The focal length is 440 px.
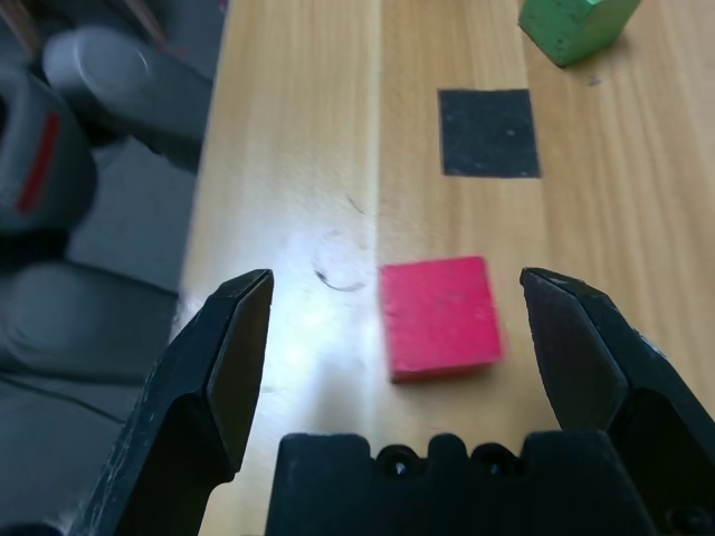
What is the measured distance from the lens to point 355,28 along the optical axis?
24.7 centimetres

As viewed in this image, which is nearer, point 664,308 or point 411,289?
point 411,289

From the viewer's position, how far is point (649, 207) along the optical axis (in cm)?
20.2

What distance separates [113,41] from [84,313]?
0.26m

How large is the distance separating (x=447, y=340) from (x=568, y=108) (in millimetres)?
151

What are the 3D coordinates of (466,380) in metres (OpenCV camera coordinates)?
(0.047, 0.046, 0.181)

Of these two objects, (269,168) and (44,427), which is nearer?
(269,168)

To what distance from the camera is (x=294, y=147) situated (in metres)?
0.22

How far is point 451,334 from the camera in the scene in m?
0.15

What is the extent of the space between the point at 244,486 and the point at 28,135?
0.33 meters

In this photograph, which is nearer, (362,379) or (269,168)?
(362,379)

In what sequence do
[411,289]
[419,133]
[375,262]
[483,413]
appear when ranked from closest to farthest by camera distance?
[411,289], [483,413], [375,262], [419,133]

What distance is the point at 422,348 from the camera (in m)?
0.15

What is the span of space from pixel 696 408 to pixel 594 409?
17mm

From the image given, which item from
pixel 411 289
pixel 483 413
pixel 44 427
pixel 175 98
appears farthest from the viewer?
pixel 44 427

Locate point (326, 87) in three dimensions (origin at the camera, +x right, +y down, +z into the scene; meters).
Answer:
(-0.014, -0.097, 0.234)

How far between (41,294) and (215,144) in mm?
216

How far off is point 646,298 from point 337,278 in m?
0.13

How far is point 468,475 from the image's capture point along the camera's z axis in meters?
0.06

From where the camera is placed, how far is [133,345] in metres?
0.36

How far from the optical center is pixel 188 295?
0.20 metres

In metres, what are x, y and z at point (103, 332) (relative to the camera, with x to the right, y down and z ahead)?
(-0.198, 0.051, 0.346)

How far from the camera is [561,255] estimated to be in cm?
19.6
